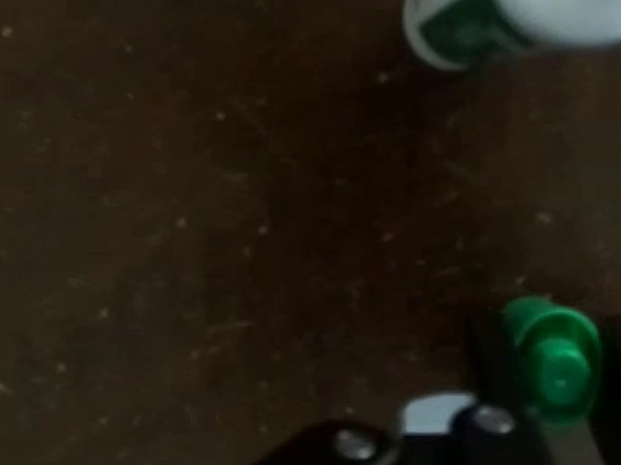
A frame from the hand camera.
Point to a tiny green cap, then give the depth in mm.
(557, 368), 153 mm

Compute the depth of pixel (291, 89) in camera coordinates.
around 176 mm

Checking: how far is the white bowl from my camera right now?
white bowl not visible

